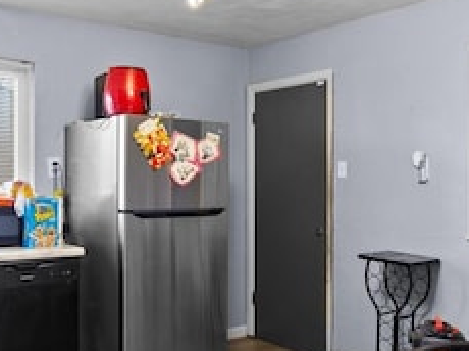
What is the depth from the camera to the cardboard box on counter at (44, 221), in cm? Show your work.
Edges: (42, 196), (42, 247)
Actual size parallel to the image plane ≈ 29.8 cm
Size in pixels = 247 - 196 = 51 px
Focal length ≈ 620 px
Depth = focal length × actual size / size in pixels = 620 × 29.8 / 51 = 362.3 cm
